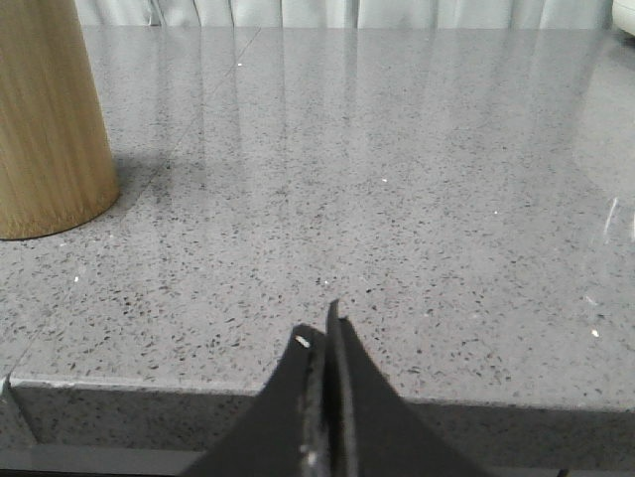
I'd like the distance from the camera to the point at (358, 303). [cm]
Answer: It's 21.3 centimeters away.
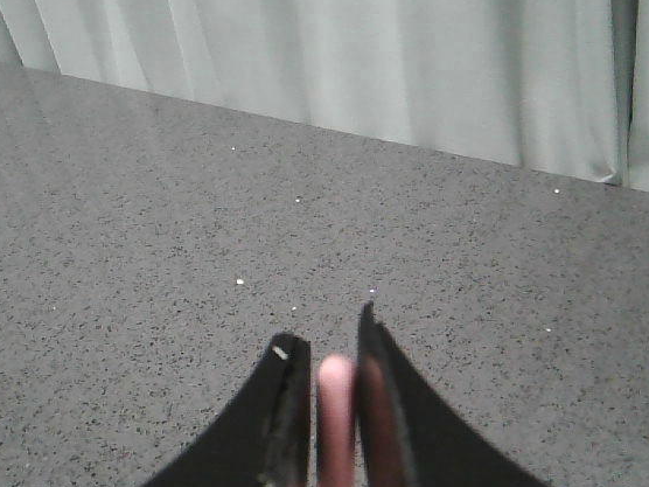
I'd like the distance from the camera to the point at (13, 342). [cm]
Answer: It's 43.3 centimeters away.
